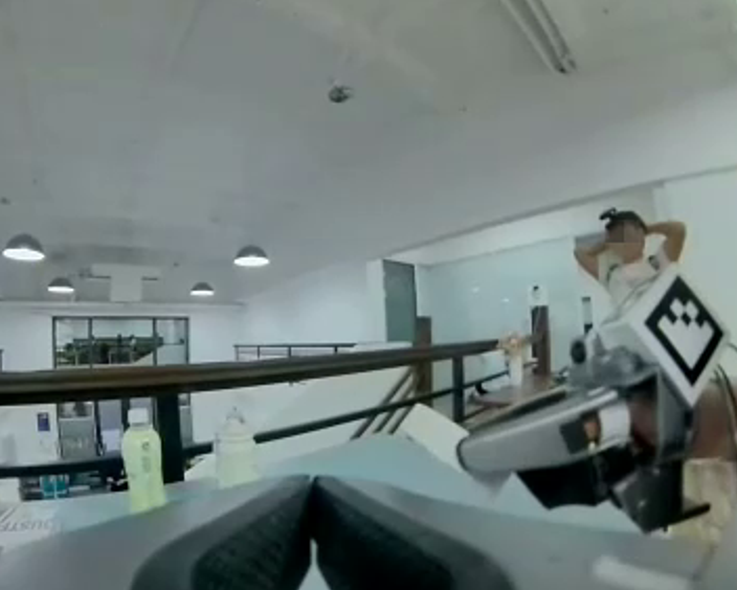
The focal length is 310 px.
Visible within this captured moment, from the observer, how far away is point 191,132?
321.2 cm

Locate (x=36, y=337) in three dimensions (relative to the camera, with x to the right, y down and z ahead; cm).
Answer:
(-701.7, 80.0, 448.3)

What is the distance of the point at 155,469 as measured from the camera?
1.264 ft

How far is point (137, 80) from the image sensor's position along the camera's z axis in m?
2.24

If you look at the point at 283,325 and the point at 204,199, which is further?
the point at 283,325

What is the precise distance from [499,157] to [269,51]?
8.304 feet

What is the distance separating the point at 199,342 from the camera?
6436 mm

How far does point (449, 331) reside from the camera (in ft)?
18.17

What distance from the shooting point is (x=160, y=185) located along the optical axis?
3983 mm

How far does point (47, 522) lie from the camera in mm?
265

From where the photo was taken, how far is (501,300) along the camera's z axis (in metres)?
4.95

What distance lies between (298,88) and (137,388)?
3.38 m

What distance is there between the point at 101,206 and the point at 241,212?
2.43m

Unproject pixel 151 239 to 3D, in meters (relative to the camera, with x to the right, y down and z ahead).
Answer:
(-4.205, -1.183, 5.297)

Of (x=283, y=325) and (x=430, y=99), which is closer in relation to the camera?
(x=430, y=99)

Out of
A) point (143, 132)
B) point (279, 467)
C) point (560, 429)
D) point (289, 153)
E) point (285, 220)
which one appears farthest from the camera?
point (285, 220)

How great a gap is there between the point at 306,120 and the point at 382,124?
0.95m

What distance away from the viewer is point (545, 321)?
295.0 cm

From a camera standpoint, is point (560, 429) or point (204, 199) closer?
point (560, 429)

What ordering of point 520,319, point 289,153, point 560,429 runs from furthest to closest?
point 520,319 > point 289,153 > point 560,429

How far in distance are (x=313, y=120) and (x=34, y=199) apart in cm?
427.3

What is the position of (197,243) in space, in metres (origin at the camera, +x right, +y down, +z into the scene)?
(-3.396, -1.097, 5.762)

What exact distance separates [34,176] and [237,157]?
2877 millimetres
